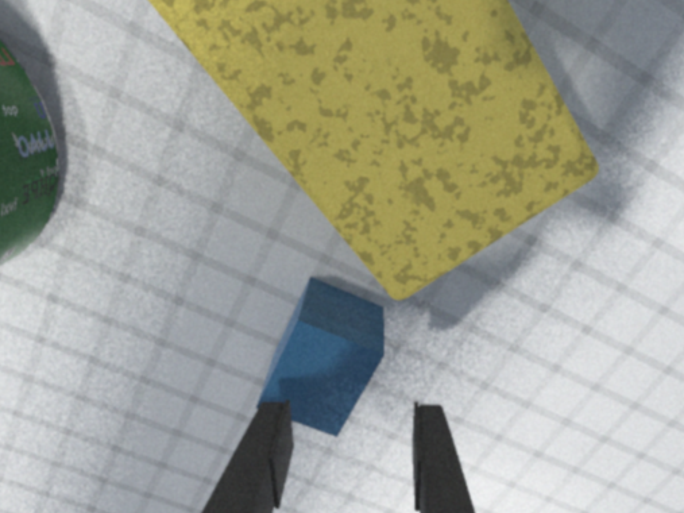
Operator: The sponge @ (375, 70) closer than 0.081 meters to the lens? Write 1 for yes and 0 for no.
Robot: 0
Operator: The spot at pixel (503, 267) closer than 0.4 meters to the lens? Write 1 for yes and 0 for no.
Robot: 1
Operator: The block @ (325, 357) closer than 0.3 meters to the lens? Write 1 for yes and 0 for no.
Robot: 1
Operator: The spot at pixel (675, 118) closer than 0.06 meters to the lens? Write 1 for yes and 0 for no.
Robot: 0
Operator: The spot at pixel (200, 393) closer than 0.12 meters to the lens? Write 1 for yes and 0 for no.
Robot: 0
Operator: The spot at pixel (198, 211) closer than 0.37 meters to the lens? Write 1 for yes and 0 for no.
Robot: 1
